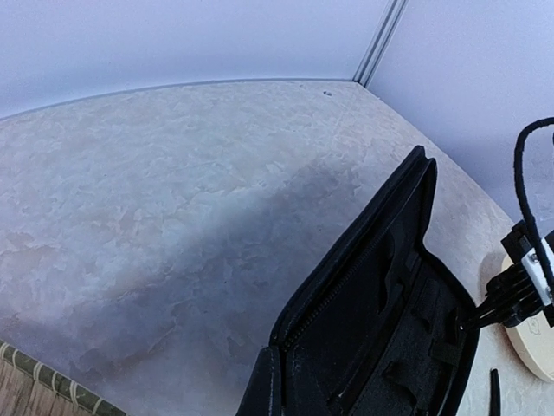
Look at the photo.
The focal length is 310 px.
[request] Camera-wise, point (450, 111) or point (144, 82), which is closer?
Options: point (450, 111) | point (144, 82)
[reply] point (144, 82)
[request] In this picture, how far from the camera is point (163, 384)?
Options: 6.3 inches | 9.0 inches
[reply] 6.3 inches
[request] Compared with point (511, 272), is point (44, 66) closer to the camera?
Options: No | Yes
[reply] No
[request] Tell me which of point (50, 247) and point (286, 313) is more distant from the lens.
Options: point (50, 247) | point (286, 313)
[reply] point (50, 247)
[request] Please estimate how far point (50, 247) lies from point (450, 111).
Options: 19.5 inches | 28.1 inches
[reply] 28.1 inches
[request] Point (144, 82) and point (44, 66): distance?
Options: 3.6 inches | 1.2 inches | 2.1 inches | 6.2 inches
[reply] 6.2 inches
